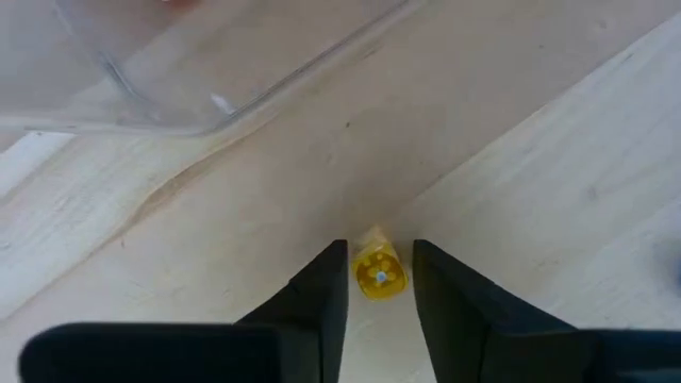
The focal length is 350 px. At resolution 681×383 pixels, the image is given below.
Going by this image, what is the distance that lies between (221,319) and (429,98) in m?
0.099

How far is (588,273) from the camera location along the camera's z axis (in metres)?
0.108

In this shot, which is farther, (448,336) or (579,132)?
(579,132)

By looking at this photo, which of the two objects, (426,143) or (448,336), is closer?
(448,336)

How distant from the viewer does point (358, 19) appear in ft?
0.352

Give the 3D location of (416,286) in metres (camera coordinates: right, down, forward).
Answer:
(0.021, 0.026, 0.097)

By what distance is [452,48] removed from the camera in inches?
4.19

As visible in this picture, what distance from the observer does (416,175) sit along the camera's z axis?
0.109 metres

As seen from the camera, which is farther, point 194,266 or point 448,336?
point 194,266

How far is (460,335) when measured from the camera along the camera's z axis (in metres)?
0.070

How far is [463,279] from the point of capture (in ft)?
0.252

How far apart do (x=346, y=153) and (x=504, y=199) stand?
0.052 meters

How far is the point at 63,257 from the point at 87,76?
6.2 centimetres

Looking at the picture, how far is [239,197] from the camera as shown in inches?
4.40

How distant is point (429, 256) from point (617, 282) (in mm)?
67

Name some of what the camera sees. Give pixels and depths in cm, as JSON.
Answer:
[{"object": "tiny yellow bead die", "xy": [380, 276], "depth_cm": 10.1}]

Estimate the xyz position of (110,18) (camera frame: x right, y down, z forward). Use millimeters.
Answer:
(-76, -57, 111)

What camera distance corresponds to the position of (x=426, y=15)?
106mm
